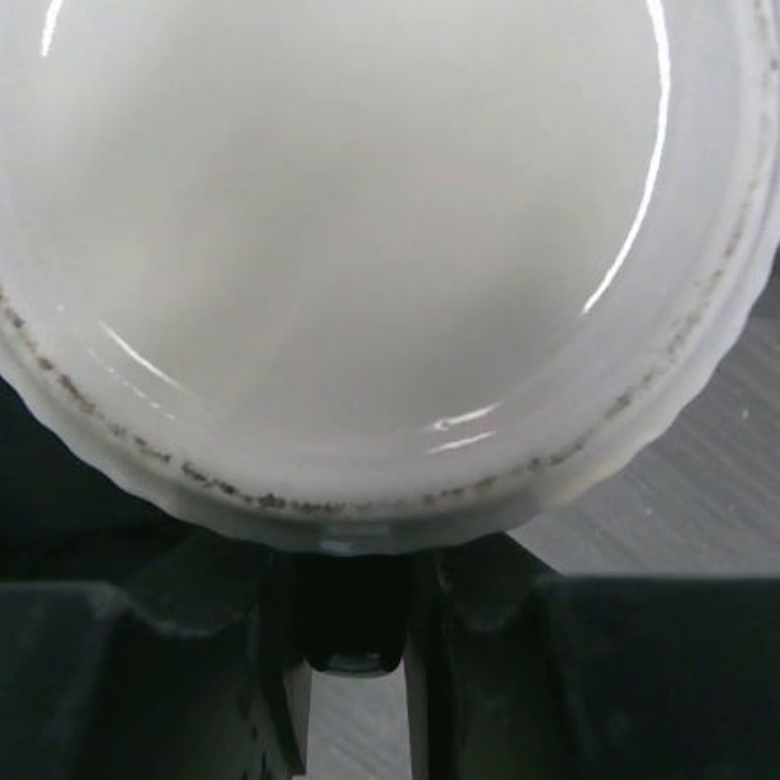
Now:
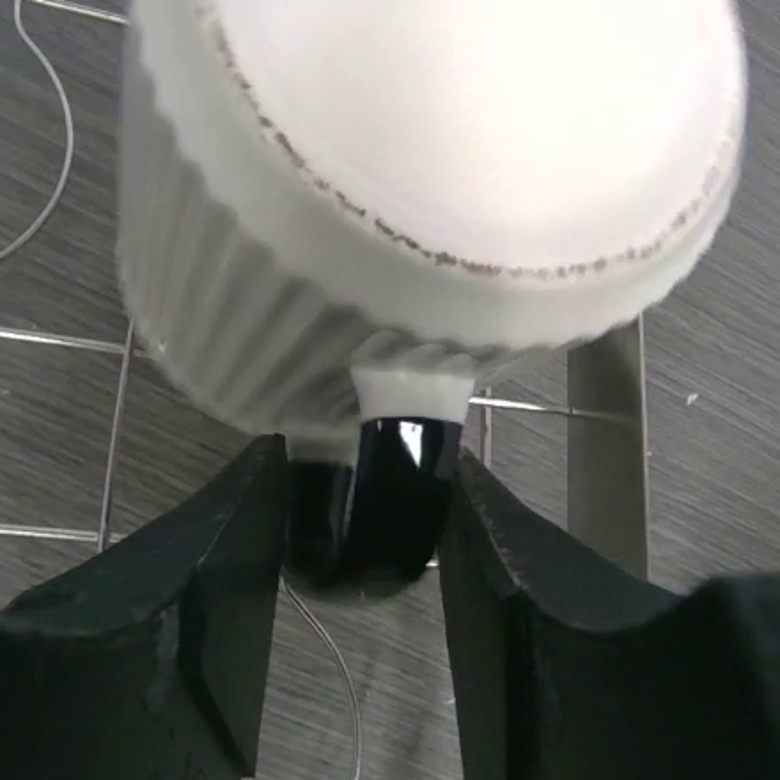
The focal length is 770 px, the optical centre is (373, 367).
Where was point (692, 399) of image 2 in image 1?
out of view
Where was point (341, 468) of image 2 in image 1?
moved
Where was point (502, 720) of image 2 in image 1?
on the gripper
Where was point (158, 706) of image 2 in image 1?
on the gripper
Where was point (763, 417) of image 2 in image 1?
out of view
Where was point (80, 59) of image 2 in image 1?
out of view
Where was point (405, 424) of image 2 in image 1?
out of view
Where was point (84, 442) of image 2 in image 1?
out of view
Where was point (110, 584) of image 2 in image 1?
on the gripper
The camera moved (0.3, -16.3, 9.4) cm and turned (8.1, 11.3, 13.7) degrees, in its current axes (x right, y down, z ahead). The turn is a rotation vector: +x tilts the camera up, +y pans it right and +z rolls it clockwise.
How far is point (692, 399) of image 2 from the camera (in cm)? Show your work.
In image 1: out of view, so can't triangulate
Estimated depth ≈ 26.8 cm
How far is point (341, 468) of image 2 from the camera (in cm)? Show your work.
In image 1: it moved, so can't triangulate
Estimated depth ≈ 12.8 cm
